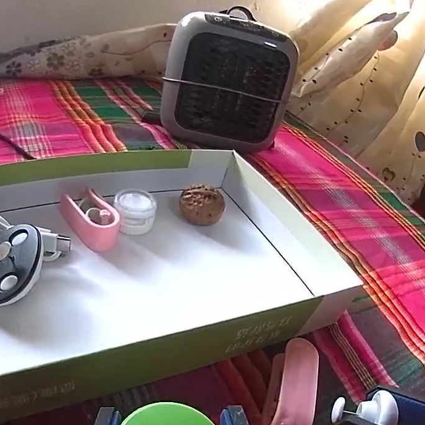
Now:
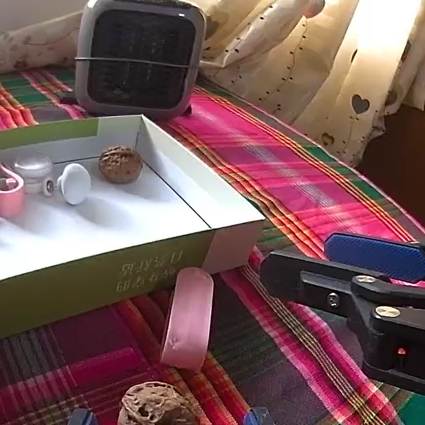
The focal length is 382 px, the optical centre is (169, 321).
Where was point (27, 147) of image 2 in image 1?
[115, 175]
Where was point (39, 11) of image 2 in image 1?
[117, 18]
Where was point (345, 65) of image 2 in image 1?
[412, 102]
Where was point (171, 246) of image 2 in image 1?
[281, 313]
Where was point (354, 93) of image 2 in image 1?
[418, 130]
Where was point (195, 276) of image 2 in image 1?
[304, 348]
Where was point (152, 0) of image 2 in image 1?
[248, 27]
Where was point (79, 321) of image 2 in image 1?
[183, 382]
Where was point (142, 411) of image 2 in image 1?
out of view
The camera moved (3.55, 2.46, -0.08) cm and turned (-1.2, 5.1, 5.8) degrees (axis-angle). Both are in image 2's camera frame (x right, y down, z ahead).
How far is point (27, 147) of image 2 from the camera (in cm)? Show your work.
Match in image 1: (115, 175)
Lens distortion: too large to triangulate
Depth ≈ 23.5 cm
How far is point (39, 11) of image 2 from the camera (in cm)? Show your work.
Match in image 1: (117, 18)
Lens distortion: too large to triangulate
Depth ≈ 40.5 cm
